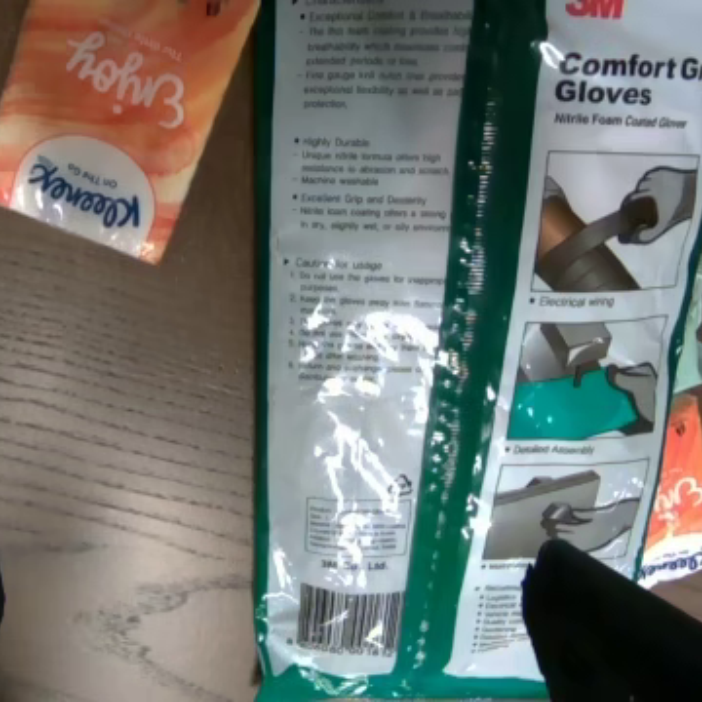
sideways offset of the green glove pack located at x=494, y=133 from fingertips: right: 6 centimeters
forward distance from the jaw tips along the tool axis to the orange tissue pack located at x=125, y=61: 10 centimeters
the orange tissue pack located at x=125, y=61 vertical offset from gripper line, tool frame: up: 7 centimeters
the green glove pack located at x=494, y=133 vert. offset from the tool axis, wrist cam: up: 5 centimeters
